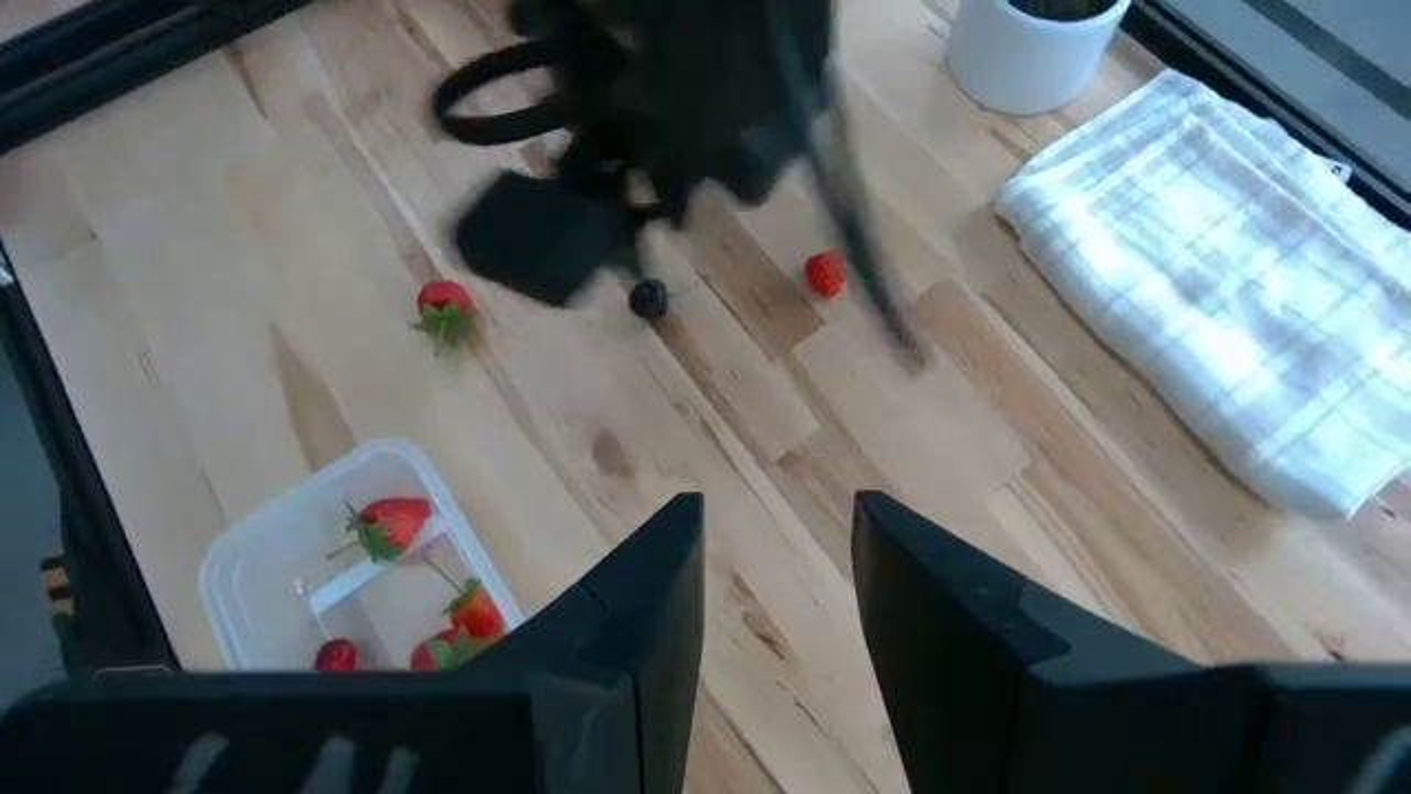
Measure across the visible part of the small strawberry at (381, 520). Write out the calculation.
Actual size ≈ 3.2 cm
Endpoints: (381, 499), (381, 559)
Size in pixels = 559 - 499 = 60 px
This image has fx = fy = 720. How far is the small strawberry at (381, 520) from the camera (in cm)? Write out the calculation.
Distance = focal length * actual size / size in pixels = 720 * 3.2 / 60 = 38.4 cm
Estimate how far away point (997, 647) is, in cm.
6.3
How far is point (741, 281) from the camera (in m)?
0.455
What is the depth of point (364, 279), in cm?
46.5
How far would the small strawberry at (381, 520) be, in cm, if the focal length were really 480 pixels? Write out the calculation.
Distance = focal length * actual size / size in pixels = 480 * 3.2 / 60 = 25.6 cm
